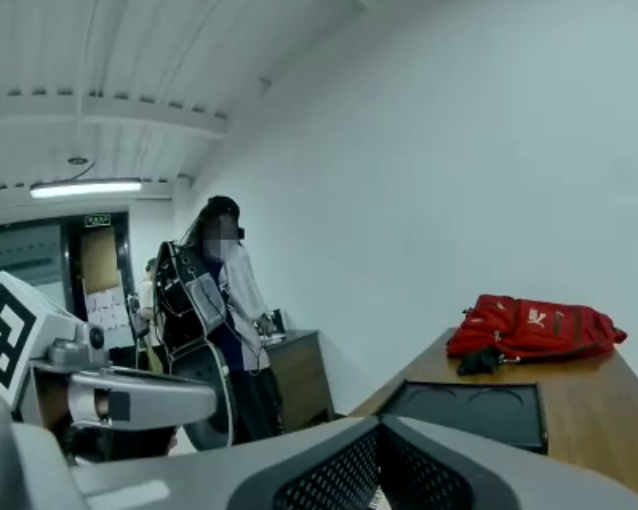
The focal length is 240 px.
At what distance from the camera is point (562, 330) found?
0.41 metres

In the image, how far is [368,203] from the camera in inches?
49.92

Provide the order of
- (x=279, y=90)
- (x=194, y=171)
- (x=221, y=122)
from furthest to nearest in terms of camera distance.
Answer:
(x=194, y=171), (x=221, y=122), (x=279, y=90)

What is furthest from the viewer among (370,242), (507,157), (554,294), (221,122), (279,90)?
(221,122)

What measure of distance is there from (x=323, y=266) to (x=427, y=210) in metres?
0.72

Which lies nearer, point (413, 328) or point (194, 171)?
point (413, 328)

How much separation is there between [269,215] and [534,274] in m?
1.75

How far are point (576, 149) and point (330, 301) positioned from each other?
56.82 inches

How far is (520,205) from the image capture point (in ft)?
2.40

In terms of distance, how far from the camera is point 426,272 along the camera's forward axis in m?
1.03

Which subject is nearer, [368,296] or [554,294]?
[554,294]

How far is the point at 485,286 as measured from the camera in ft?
2.72

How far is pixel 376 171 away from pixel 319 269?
0.68m

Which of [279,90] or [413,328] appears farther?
[279,90]

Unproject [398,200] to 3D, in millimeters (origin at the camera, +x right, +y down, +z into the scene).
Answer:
(375, -273, 1137)

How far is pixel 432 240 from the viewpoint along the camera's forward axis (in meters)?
1.01

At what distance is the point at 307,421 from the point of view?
4.390ft

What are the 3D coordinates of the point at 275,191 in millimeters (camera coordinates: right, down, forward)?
(-324, -473, 1859)

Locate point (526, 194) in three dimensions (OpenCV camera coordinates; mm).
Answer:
(763, -276, 712)

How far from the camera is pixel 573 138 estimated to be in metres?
0.57

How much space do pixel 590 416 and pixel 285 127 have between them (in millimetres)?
2122

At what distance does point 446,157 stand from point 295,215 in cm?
103.7

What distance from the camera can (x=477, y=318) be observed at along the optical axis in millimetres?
622
